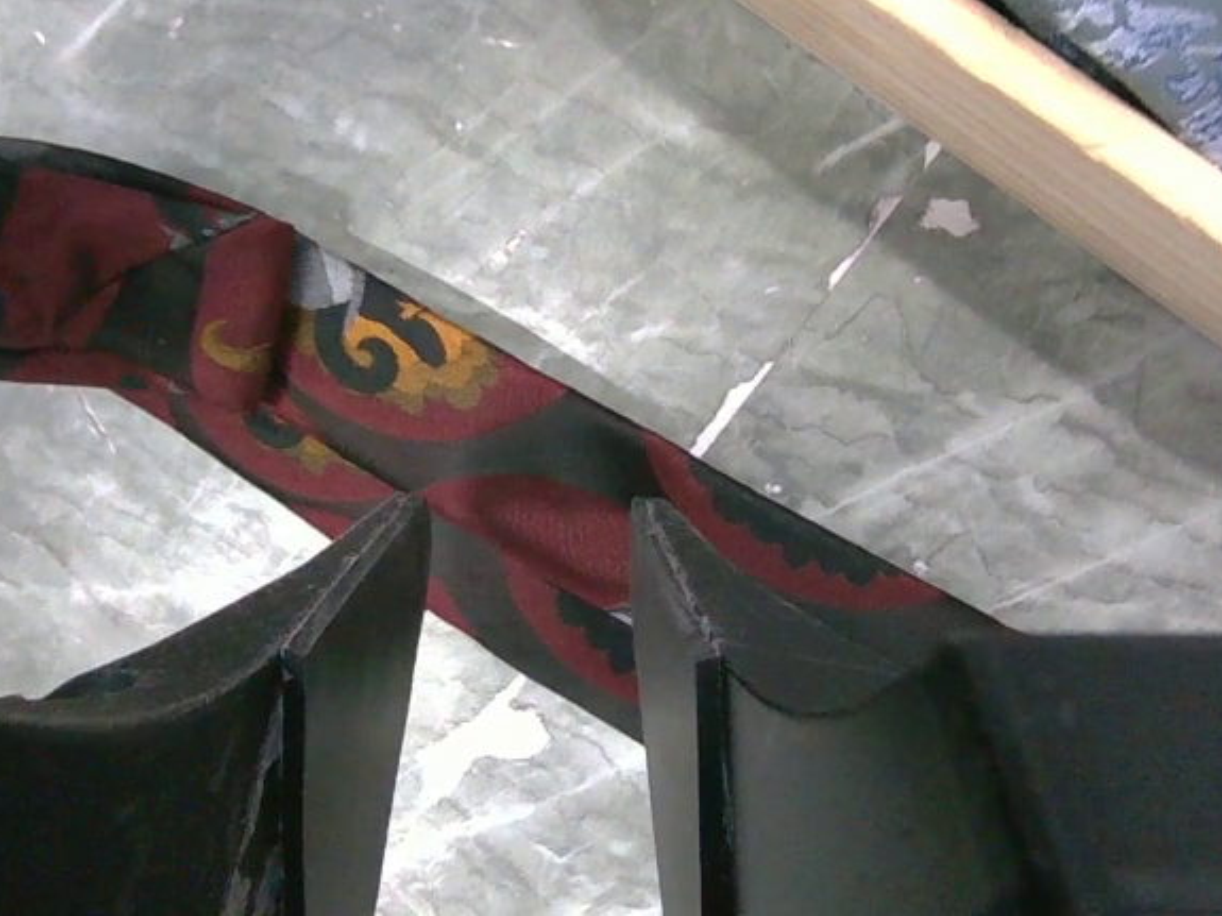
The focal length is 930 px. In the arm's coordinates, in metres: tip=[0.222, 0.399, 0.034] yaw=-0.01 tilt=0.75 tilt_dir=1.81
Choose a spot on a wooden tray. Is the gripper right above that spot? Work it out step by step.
Wooden tray: pixel (1218, 245)
Going straight down, the gripper lands at: (551, 493)
Offset right in the picture ≈ 0.087 m
Offset up in the picture ≈ 0.043 m
Picture right, in the arm's axes = (cos(yaw), sin(yaw)) = (cos(-0.01), sin(-0.01)) = (1.000, -0.010)
Picture up, in the arm's axes = (-sin(yaw), cos(yaw)) = (0.010, 1.000)
Move = offset right * picture right + offset up * picture up = 0.087 * (1.000, -0.010) + 0.043 * (0.010, 1.000) = (0.087, 0.042) m
New position = tip + move = (0.222, 0.399) + (0.087, 0.042) = (0.309, 0.441) m
Distance to move = sqrt(0.087^2 + 0.042^2) = 0.097 m
Lined up (within 0.02 m)? 0.097 >= 0.02, so no
